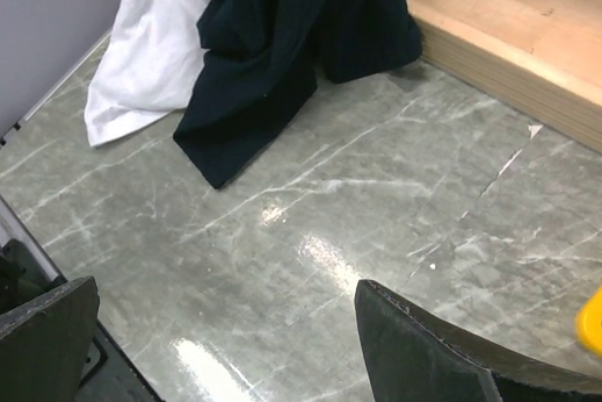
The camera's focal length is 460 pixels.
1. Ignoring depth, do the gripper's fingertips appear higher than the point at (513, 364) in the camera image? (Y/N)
Y
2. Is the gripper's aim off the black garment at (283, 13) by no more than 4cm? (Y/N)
N
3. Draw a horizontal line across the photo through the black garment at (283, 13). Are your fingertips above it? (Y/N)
N
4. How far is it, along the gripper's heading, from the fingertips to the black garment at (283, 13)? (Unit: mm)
314mm
